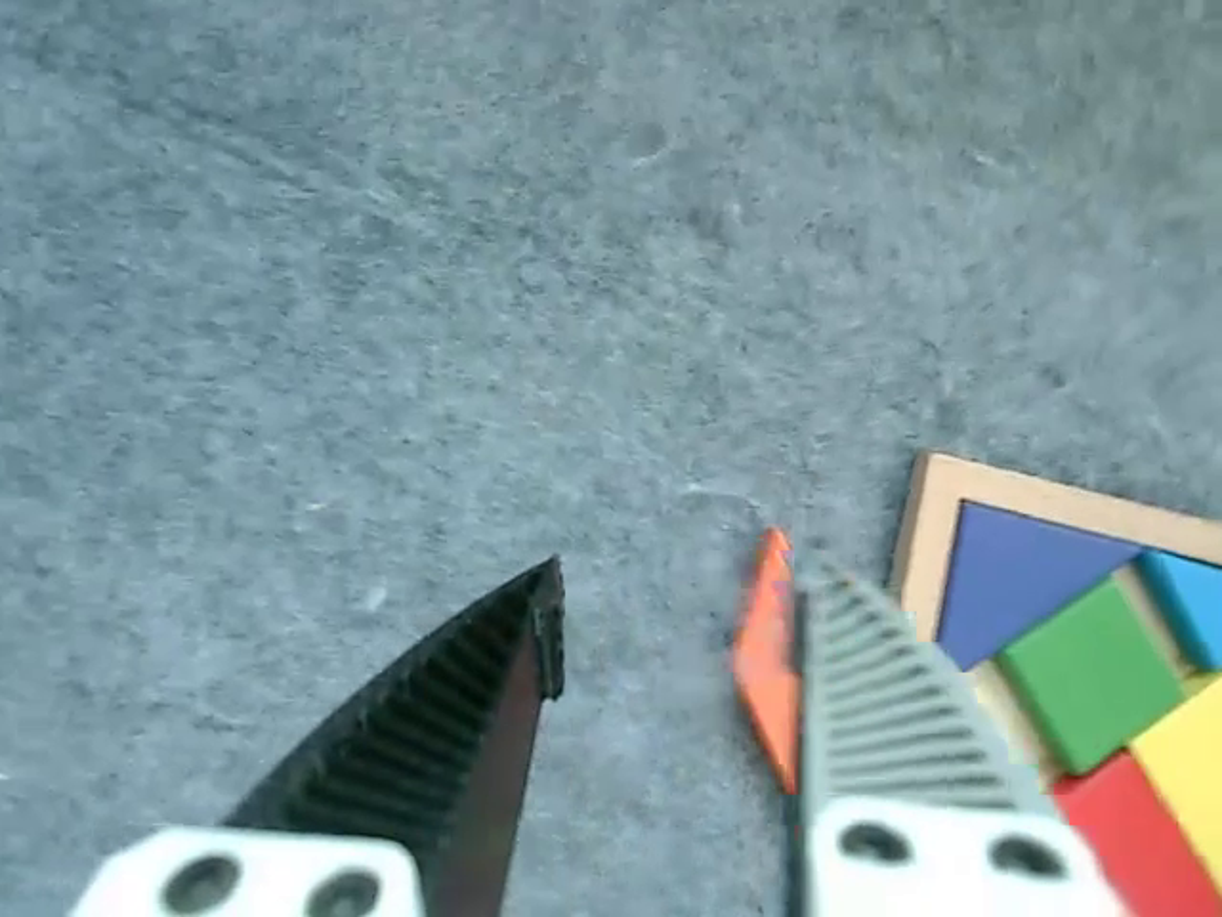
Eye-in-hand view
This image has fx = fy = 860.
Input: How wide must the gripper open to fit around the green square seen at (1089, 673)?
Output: about 3.6 cm
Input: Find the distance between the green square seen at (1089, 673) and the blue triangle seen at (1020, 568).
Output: about 3.0 cm
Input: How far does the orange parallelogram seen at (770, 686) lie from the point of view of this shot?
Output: about 20.0 cm
